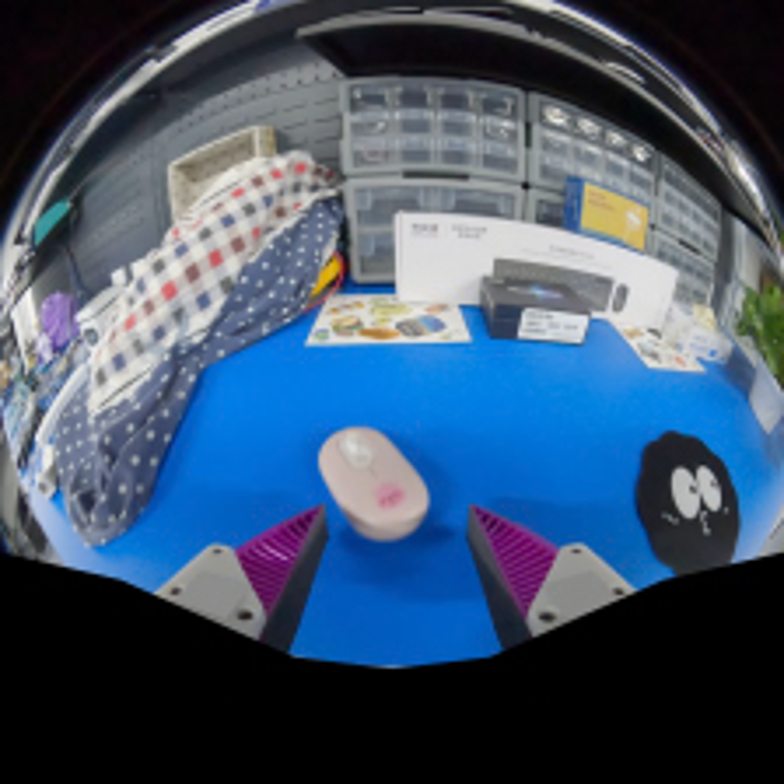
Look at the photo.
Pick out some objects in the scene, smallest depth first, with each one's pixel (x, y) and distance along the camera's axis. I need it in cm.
1. pink computer mouse: [372, 484]; 19.7 cm
2. checkered cloth: [180, 288]; 28.9 cm
3. yellow and blue box: [589, 208]; 31.8 cm
4. small black box: [512, 309]; 35.5 cm
5. clear plastic drawer cabinet: [544, 208]; 38.7 cm
6. white product box: [439, 257]; 41.0 cm
7. clear plastic drawer cabinet: [372, 204]; 42.0 cm
8. food sticker sheet: [344, 320]; 43.2 cm

